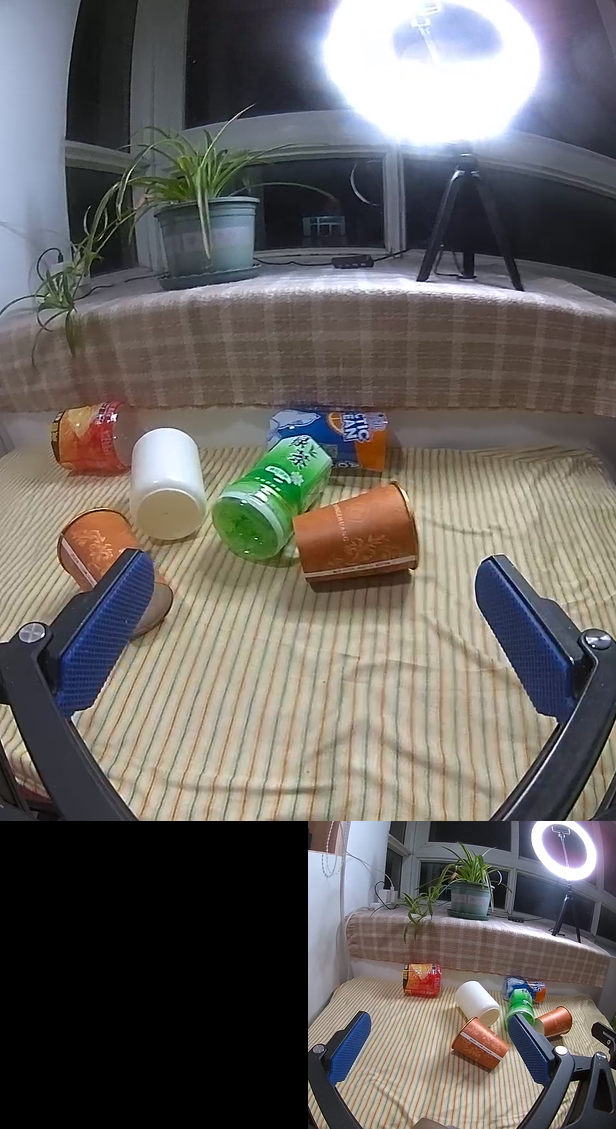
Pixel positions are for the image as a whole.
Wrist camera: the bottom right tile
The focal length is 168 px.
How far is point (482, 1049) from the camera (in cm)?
23.4
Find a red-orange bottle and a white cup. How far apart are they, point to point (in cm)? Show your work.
Red-orange bottle: at (422, 979), depth: about 40.5 cm
White cup: at (477, 1003), depth: about 33.2 cm
Gap in the image plane: about 12.5 cm
Depth gap = 40.5 - 33.2 = 7.3 cm
Distance = sqrt(gap in the image plane^2 + depth gap^2) = sqrt(12.5^2 + 7.3^2) = 14.5 cm
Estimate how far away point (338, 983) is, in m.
0.47
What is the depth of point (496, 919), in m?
0.58
